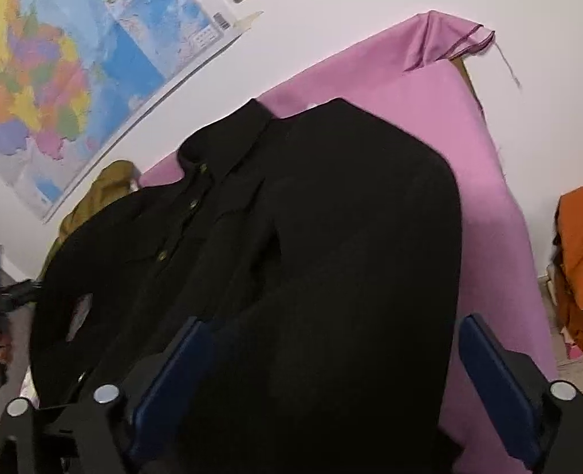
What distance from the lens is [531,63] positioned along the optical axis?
1.158 feet

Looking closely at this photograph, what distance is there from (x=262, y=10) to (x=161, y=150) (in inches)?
13.54

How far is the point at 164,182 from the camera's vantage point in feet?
2.14

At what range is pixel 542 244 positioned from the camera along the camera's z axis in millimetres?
576

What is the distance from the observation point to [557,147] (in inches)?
16.82

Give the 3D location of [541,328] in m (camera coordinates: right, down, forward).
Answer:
(0.113, 0.044, 0.128)

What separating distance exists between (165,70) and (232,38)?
0.446 feet

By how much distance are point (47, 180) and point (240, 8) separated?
72.5 centimetres

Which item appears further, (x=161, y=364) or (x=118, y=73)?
(x=118, y=73)

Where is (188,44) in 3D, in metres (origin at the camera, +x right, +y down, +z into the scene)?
(-0.167, -0.291, 0.466)

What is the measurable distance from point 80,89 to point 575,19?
0.84m

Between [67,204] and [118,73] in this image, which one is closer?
[118,73]

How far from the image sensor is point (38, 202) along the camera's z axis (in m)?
0.87

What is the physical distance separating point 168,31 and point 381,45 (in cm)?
32.1

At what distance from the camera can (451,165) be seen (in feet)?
0.71

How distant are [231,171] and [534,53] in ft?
1.45

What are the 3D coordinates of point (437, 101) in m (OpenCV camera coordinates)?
(0.125, -0.118, 0.270)

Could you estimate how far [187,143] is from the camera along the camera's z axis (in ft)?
1.76

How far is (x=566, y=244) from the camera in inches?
17.97

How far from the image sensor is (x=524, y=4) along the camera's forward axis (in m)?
0.30

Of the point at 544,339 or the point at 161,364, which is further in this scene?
the point at 544,339

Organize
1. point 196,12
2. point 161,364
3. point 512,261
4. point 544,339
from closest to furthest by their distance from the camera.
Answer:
point 161,364, point 544,339, point 512,261, point 196,12

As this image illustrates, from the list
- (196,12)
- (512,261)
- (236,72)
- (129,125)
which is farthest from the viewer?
(129,125)
